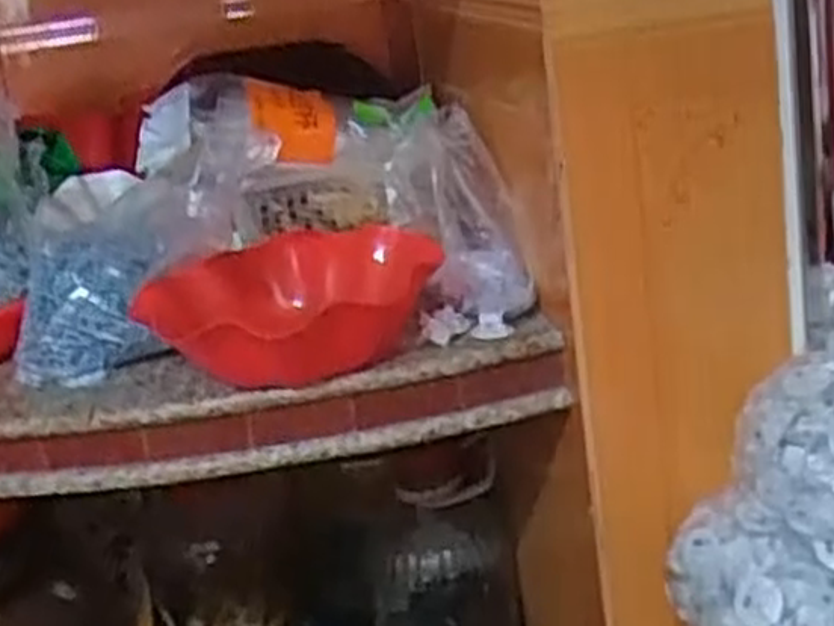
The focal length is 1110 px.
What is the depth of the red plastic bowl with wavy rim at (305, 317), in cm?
86.7
